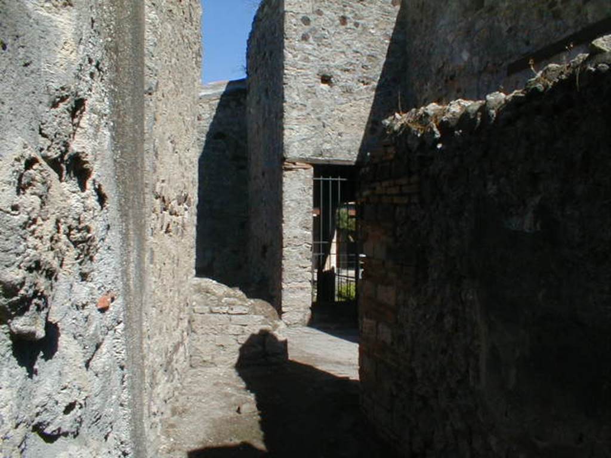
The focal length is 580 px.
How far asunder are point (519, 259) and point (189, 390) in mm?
3404

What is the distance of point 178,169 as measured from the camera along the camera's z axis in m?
4.40

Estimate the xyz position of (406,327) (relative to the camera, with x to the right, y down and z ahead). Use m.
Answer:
(0.67, 0.66, 3.88)

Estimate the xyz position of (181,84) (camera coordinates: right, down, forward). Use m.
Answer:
(-0.94, -1.10, 4.42)

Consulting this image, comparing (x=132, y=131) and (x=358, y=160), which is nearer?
(x=132, y=131)

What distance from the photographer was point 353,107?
938 cm

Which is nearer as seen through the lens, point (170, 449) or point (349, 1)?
point (170, 449)

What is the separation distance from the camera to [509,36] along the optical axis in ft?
23.3

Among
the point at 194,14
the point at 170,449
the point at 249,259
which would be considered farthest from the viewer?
the point at 249,259

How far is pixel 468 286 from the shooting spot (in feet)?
10.4

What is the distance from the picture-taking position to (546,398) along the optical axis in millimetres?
2537

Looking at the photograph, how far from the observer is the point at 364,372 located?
459cm

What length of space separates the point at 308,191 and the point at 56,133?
774 centimetres

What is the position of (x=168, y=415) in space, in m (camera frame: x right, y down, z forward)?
(-0.98, 1.33, 4.12)

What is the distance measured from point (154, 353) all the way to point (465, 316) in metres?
1.80

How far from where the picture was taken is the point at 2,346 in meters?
1.08

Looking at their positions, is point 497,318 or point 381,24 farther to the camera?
point 381,24

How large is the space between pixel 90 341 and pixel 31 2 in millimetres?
779

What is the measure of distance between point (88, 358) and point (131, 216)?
613 millimetres

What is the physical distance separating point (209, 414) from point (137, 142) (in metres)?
3.08

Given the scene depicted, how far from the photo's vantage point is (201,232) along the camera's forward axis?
11992mm

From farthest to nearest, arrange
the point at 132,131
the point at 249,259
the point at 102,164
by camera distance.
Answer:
1. the point at 249,259
2. the point at 132,131
3. the point at 102,164

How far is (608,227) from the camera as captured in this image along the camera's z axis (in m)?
2.25
